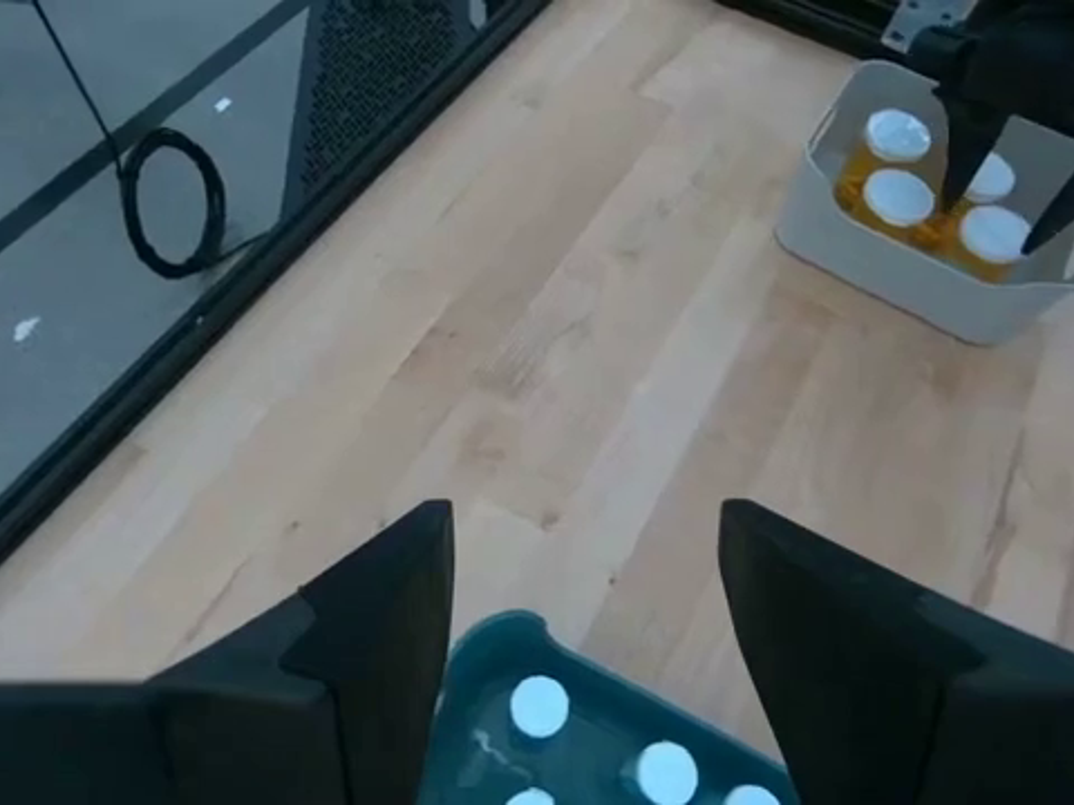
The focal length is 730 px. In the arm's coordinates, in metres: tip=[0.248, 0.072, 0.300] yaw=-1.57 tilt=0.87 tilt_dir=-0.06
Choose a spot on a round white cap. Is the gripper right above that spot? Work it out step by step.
Round white cap: at (535, 701)
Where the gripper would land: (506, 729)
Gap right in the image ≈ 0.012 m
Gap up in the image ≈ 0.011 m
Image right, in the arm's axes = (cos(yaw), sin(yaw)) = (cos(-1.57), sin(-1.57)) = (0.001, -1.000)
Image up, in the arm's axes = (-sin(yaw), cos(yaw)) = (1.000, 0.001)
Move = gap right × image right + gap up × image up = 0.012 × (0.001, -1.000) + 0.011 × (1.000, 0.001) = (0.011, -0.012) m
Goal = tip + move = (0.248, 0.072) + (0.011, -0.012) = (0.259, 0.060) m
Length of the move = √(0.011² + (-0.012)²) = 0.016 m
Lined up (within 0.02 m)? 0.016 < 0.02, so yes
